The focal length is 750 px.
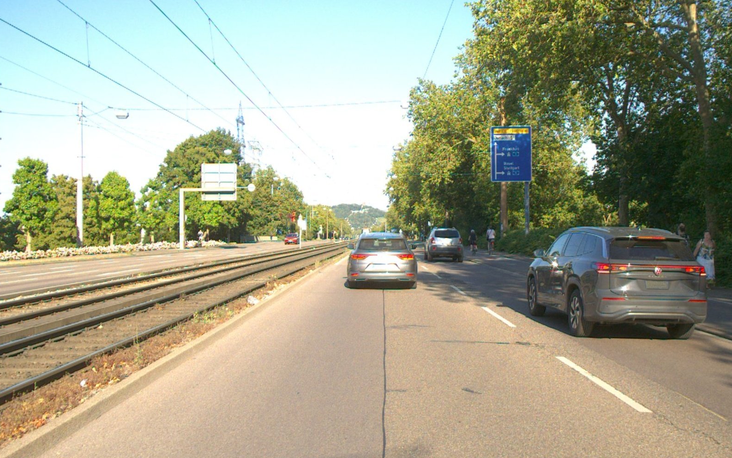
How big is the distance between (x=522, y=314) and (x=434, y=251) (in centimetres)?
2379

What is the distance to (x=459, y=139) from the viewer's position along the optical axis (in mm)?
60000

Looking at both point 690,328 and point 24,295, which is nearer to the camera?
point 690,328

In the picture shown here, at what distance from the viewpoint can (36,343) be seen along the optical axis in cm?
1108

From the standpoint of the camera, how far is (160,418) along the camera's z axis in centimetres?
604

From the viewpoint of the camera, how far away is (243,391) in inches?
278

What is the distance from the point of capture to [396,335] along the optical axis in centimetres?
1090

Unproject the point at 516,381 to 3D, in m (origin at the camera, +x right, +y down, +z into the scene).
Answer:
(1.56, 1.50, 7.69)

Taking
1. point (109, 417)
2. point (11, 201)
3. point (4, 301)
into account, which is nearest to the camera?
point (109, 417)

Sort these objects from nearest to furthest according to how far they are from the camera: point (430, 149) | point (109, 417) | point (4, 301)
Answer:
1. point (109, 417)
2. point (4, 301)
3. point (430, 149)

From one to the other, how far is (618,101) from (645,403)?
114 ft

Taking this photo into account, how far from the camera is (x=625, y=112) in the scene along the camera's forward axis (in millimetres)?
34414

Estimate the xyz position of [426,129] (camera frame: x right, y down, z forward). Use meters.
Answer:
(4.70, -7.35, 57.85)

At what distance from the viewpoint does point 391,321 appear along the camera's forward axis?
41.3 feet

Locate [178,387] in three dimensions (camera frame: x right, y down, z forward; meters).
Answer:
(-1.80, 1.44, 7.23)

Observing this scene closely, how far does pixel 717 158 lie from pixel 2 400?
19496mm

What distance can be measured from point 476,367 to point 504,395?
148 cm

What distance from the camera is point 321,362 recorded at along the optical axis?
8.70 meters

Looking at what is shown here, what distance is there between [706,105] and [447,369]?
1953 centimetres

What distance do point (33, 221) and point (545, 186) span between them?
4127cm

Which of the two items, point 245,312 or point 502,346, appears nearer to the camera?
point 502,346

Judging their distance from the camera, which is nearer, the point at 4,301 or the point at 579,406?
the point at 579,406

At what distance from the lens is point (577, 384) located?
7.59 metres
